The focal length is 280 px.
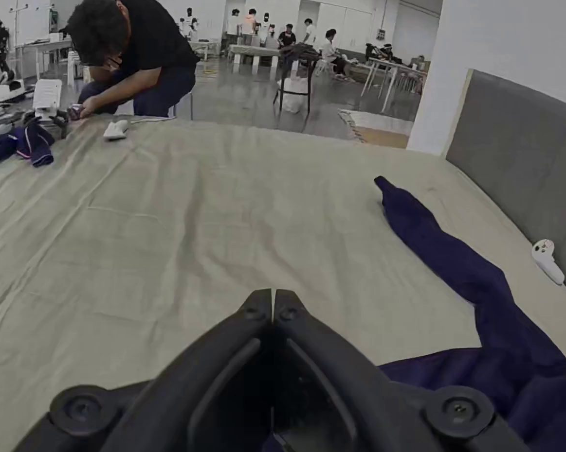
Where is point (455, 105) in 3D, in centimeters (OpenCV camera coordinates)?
(79.4, -51.5, 101.5)

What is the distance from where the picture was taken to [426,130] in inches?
50.32

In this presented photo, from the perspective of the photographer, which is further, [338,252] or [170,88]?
[170,88]

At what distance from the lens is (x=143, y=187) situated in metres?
0.526

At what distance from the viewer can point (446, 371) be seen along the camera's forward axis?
0.287m

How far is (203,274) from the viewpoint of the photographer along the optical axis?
39.0cm

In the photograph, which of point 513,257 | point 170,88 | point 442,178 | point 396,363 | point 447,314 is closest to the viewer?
point 396,363

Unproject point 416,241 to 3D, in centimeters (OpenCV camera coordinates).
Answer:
(25.5, 3.6, 49.7)

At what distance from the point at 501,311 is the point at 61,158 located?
0.995 meters

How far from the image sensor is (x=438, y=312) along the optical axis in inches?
15.28

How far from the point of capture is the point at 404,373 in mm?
294

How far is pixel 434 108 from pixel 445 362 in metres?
1.308

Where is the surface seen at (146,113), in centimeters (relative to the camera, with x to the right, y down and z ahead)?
(-55.0, -43.3, 95.6)

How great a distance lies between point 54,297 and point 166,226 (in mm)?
222

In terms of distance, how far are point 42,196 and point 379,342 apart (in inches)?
26.27

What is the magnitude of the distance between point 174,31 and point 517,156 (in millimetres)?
1390

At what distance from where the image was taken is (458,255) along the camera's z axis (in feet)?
1.476

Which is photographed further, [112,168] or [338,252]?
[112,168]

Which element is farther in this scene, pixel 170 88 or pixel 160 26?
pixel 170 88

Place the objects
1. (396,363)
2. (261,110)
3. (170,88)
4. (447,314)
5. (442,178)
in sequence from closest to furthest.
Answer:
1. (396,363)
2. (447,314)
3. (442,178)
4. (170,88)
5. (261,110)

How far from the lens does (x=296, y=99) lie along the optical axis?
2.822 m

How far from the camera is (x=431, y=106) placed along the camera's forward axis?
120.9 cm

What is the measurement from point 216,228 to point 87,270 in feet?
0.737
